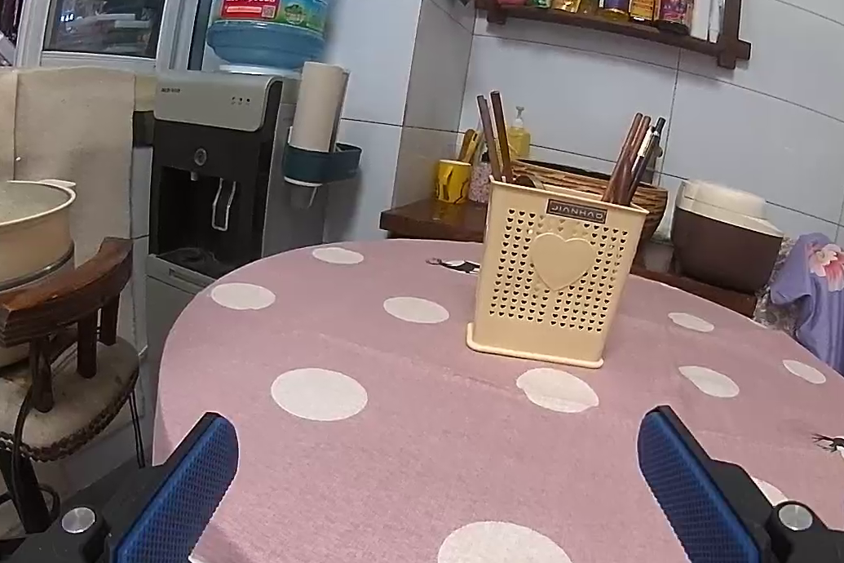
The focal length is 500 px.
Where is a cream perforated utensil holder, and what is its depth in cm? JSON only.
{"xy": [555, 275], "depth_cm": 42.7}
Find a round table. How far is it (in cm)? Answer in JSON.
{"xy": [437, 458], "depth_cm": 29.3}
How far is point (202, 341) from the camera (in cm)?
38.2
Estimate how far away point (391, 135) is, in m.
1.061
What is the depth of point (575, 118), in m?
1.296
